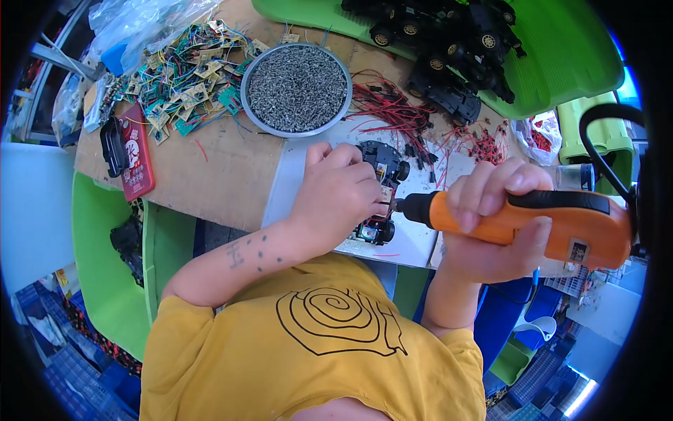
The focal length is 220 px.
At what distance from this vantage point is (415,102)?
314 millimetres

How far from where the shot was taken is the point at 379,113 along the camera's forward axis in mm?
303

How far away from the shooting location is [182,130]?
0.861ft

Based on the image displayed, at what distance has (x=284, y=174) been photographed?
0.301 metres

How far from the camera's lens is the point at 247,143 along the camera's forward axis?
0.291m

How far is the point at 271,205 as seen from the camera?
0.993ft

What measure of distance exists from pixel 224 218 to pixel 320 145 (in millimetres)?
181

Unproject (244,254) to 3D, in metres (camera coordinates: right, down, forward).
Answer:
(-0.086, 0.055, 0.216)

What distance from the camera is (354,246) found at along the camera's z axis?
0.320m

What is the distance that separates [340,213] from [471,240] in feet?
0.375

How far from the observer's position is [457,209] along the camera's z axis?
122mm

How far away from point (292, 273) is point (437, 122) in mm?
362

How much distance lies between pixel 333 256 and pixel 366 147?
20.4cm

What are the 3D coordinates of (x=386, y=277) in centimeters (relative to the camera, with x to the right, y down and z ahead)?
(13.6, 16.4, 44.3)

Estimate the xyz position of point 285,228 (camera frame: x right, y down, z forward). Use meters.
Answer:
(-0.040, 0.025, 0.216)

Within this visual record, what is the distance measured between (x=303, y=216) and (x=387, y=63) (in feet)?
0.988

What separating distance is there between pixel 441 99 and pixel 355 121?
6.25 inches

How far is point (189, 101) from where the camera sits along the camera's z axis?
0.805ft
